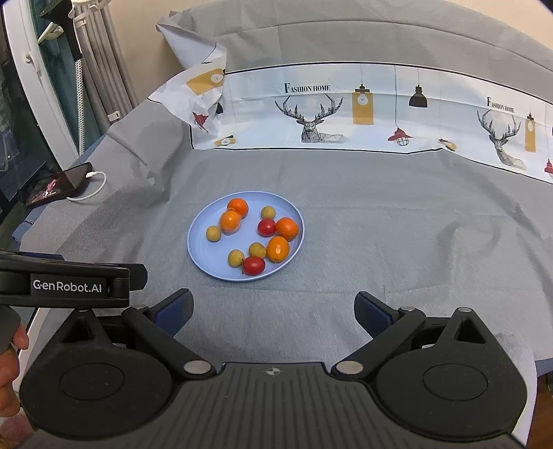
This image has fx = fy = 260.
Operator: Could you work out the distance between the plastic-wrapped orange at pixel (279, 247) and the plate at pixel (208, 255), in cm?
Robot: About 12 centimeters.
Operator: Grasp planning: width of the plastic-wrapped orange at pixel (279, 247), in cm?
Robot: About 3 centimeters.
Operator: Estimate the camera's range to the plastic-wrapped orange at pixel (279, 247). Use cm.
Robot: About 38 centimeters.
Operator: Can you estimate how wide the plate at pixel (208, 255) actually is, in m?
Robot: About 0.19 meters.
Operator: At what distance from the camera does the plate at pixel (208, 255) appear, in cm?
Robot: About 41 centimeters.
